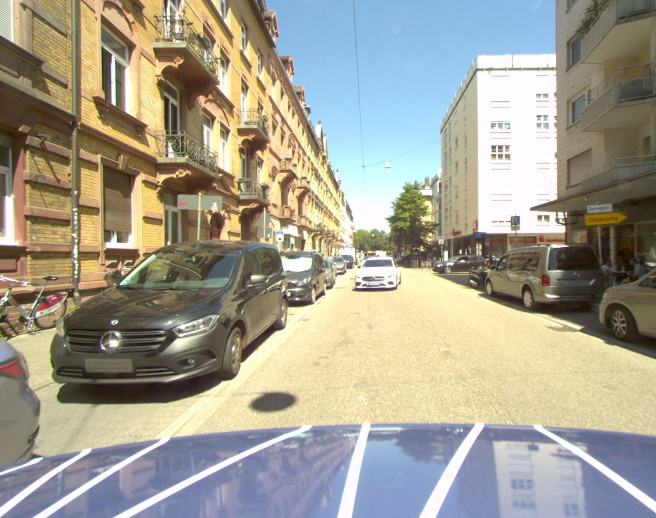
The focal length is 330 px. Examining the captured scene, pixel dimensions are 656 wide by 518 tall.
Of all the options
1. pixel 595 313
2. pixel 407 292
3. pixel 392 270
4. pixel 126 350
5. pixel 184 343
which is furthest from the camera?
pixel 392 270

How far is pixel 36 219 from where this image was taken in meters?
7.40

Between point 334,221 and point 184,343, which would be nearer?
point 184,343

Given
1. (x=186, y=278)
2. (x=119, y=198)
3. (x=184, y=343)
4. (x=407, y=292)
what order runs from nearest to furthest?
(x=184, y=343), (x=186, y=278), (x=119, y=198), (x=407, y=292)

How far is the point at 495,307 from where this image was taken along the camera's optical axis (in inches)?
400

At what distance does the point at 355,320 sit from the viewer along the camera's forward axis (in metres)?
8.57

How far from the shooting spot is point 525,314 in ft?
29.1

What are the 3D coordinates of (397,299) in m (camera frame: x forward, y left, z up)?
(11.90, -2.58, -1.47)

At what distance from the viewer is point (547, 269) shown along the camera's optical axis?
7.87 metres

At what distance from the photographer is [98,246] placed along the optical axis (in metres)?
9.27

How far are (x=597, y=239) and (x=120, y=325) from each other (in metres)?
18.3

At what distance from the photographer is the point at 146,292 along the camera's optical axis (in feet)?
17.8

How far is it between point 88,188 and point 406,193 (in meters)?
47.4

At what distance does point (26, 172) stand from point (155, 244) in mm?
3995

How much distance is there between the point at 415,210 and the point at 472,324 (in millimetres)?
44732

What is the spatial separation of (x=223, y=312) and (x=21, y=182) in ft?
18.6

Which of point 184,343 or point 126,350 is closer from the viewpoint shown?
point 126,350

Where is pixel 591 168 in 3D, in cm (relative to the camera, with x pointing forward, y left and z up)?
(1284, -1116, 381)

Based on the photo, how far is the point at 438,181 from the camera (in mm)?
59104

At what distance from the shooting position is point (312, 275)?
10.7 metres

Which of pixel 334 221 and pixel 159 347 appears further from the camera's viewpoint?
pixel 334 221

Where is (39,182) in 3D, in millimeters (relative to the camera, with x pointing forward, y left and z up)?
(7500, 5716, 1532)

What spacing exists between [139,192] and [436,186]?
5812 centimetres
